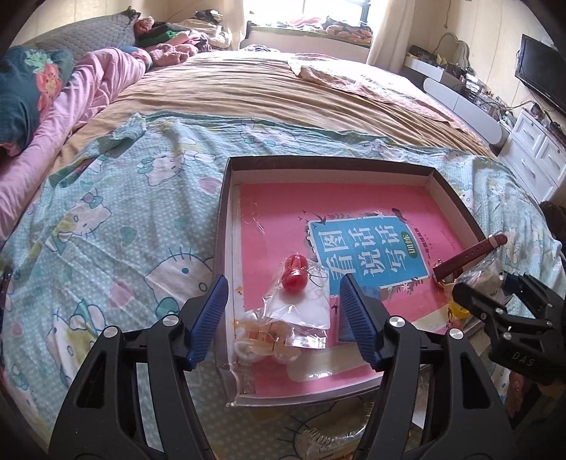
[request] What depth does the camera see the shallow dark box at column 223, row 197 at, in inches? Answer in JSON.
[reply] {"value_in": 7.4}
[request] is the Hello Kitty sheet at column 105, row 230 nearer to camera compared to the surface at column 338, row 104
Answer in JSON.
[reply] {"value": true}
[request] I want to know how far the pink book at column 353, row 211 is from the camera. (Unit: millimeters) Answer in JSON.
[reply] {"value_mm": 237}
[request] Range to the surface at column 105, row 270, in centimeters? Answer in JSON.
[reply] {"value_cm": 16.3}
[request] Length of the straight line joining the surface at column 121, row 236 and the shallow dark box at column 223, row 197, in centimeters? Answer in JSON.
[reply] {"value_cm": 12.9}
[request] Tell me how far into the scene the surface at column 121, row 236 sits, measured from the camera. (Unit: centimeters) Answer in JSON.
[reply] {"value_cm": 19.2}
